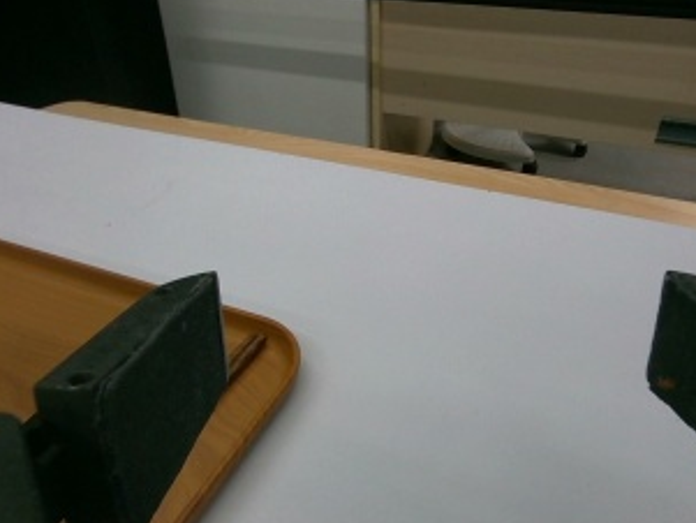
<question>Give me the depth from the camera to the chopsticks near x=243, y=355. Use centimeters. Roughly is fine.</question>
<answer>The depth is 25 centimetres.</answer>
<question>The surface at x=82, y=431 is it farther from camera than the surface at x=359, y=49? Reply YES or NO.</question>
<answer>NO</answer>
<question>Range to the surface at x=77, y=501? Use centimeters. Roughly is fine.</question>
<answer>The depth is 7 centimetres.</answer>
